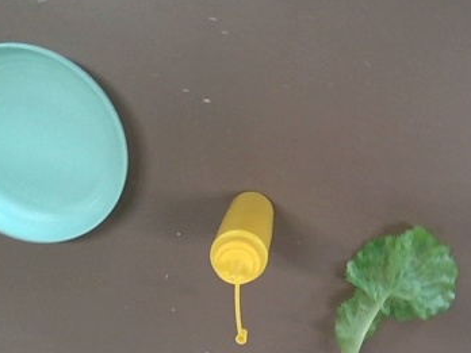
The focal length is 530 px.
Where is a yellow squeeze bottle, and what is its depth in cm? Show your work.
Pixel: (241, 245)
Opposite edges: (209, 258), (262, 272)
Size in the image = sqrt((262 - 209)^2 + (272 - 258)^2) = 55 px
Actual size: about 4.4 cm
Distance = focal length * actual size / size in the image = 530 * 4.4 / 55 = 42.4 cm
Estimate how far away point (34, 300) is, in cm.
60.9
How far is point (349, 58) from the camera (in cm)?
50.9
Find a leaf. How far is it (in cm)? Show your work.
Pixel: (404, 275)
Opposite edges: (337, 317), (449, 251)
Size in the image = sqrt((449 - 337)^2 + (317 - 251)^2) = 130 px
Actual size: about 14.2 cm
Distance = focal length * actual size / size in the image = 530 * 14.2 / 130 = 57.9 cm
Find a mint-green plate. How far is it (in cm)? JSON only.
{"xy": [25, 133], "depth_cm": 53.5}
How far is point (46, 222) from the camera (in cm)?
56.1
